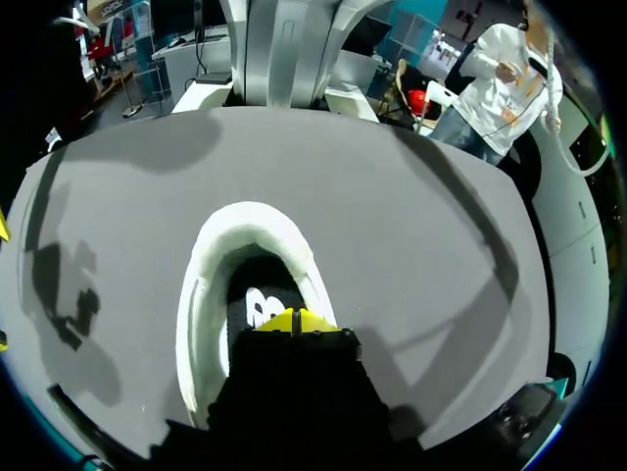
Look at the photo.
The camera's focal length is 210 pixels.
Could you work out the distance between the surface at (185, 142) and the surface at (387, 118)? -> Between the surface at (185, 142) and the surface at (387, 118), the distance is 1.888 m.
Could you work out the distance between the surface at (332, 127) and the surface at (173, 115)? -> Between the surface at (332, 127) and the surface at (173, 115), the distance is 0.270 m.
Could you work out the distance between the surface at (370, 77) and the surface at (399, 325)? -> Between the surface at (370, 77) and the surface at (399, 325), the distance is 1.095 m.
How far back from the lens is the surface at (370, 77)? -> The distance between the lens and the surface at (370, 77) is 0.784 m.
How far into the scene is the surface at (185, 142), counting from the camera? -> Along the camera's viewing axis, the surface at (185, 142) is 0.231 m out.
depth of the surface at (420, 277) -> From where the picture was taken, the surface at (420, 277) is about 0.210 m away.
Camera distance of the surface at (399, 325)? -> Along the camera's viewing axis, the surface at (399, 325) is 0.183 m out.
